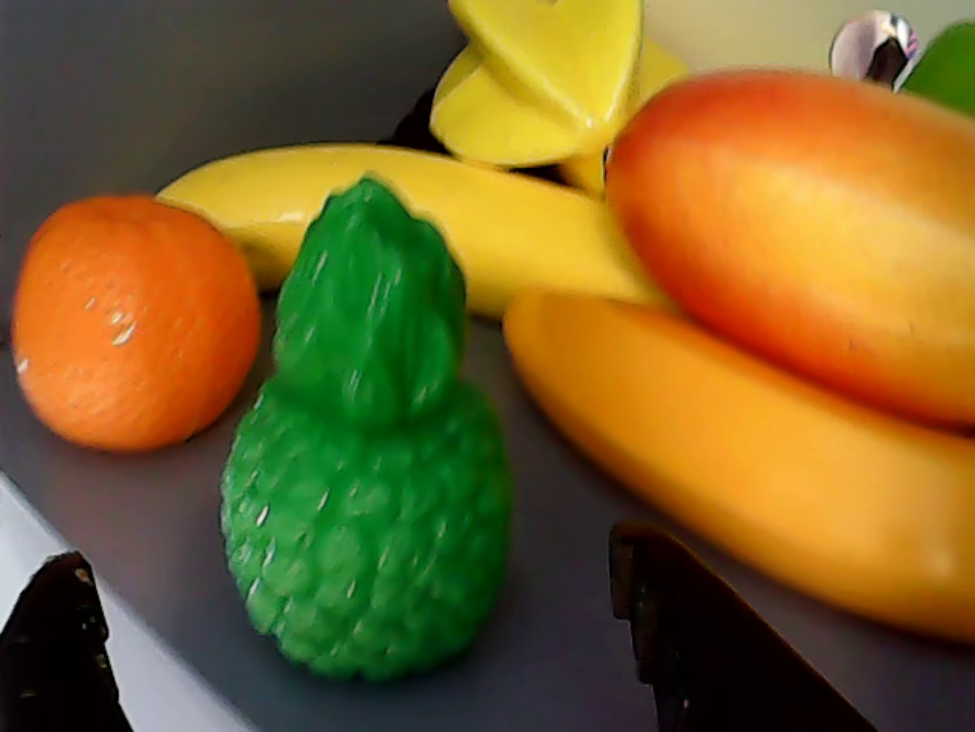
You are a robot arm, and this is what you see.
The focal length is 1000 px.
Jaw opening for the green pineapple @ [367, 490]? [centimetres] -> 3.5 cm
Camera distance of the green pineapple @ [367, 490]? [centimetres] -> 12.0 cm
